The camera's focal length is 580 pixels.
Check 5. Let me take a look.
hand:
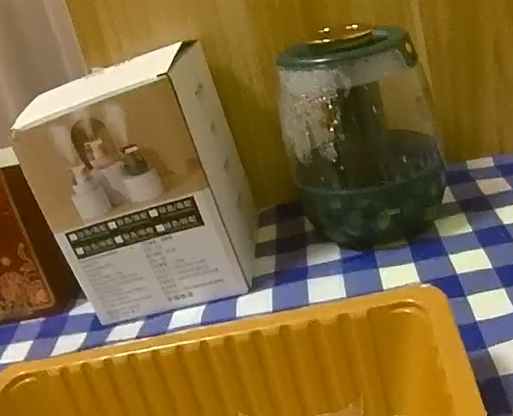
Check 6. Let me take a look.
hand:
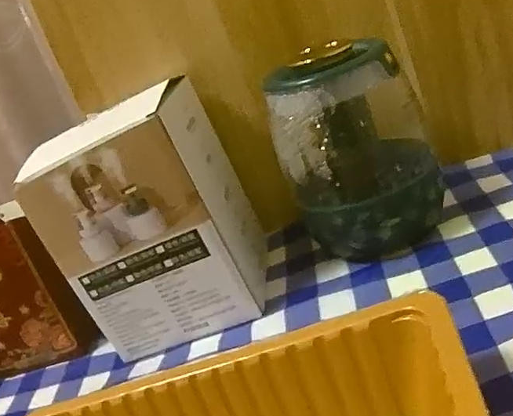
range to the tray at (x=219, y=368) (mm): 313
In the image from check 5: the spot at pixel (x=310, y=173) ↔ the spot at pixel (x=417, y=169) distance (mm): 81
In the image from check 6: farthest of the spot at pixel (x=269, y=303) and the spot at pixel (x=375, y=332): spot at pixel (x=269, y=303)
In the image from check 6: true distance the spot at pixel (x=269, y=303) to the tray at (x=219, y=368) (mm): 163
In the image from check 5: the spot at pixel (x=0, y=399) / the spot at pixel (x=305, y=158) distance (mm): 272
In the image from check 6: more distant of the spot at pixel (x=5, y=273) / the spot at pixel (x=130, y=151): spot at pixel (x=5, y=273)
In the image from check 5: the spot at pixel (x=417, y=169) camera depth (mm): 433
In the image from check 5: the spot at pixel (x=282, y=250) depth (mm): 500
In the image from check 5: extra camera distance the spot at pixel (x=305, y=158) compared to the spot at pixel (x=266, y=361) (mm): 135
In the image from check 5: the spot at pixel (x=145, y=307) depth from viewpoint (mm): 468
